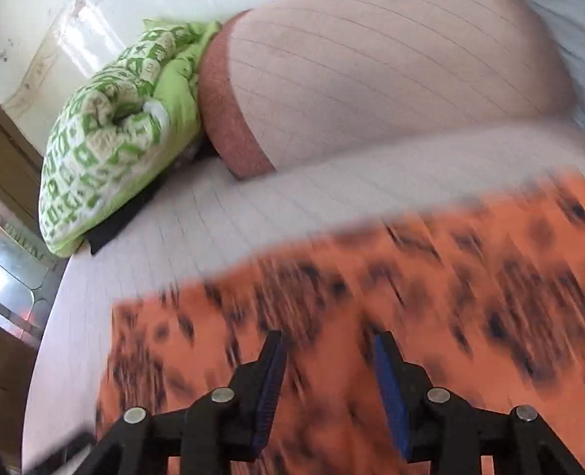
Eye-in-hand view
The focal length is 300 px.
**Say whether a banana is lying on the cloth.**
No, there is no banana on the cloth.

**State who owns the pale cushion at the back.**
Can't tell from the photo.

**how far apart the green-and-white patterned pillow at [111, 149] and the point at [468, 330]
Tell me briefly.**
Best guess: 40.1cm.

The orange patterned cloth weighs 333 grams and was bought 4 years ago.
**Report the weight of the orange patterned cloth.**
The orange patterned cloth weighs 333 grams.

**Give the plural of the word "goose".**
Geese

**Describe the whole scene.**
A patterned orange and dark cloth is spread over a pale, sheet-like surface. Behind it are a green-and-white cushion and a larger pale cushion with reddish-brown parts. Dark gripper fingers reach in from the bottom edge.

